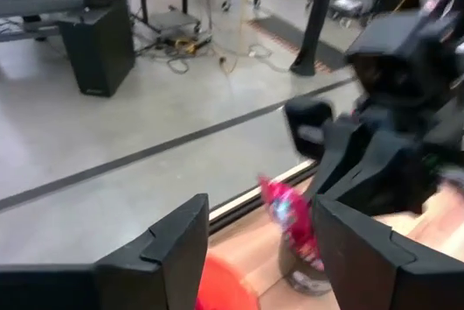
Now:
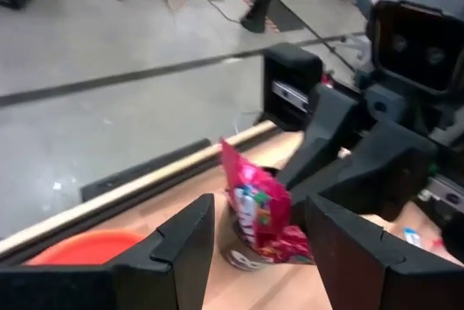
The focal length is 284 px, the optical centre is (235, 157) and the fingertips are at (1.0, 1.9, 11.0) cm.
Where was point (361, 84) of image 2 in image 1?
[360, 111]
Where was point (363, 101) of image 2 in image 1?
[363, 124]
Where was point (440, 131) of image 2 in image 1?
[431, 131]
